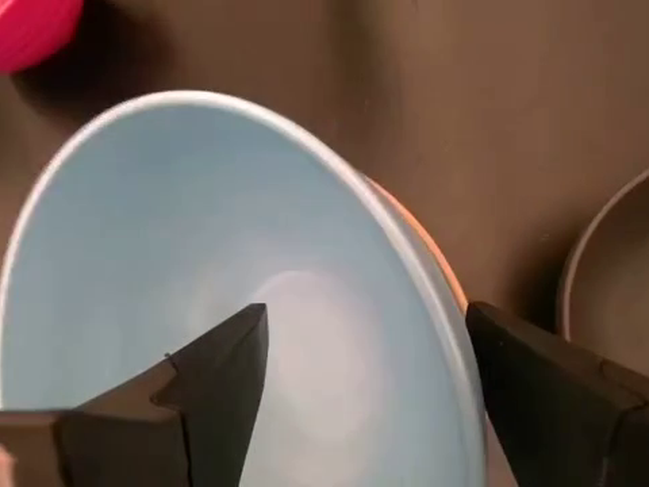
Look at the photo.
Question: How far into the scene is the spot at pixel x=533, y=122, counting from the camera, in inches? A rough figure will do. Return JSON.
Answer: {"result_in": 10}

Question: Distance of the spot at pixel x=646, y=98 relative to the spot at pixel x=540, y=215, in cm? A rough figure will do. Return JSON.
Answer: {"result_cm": 9}

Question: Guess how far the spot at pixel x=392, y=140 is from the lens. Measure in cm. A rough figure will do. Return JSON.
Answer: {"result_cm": 27}

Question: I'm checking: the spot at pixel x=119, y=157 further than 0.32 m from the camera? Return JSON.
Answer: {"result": false}

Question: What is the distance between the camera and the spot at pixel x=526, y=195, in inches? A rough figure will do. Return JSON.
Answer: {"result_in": 10}

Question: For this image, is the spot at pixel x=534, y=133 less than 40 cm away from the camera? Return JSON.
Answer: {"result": true}

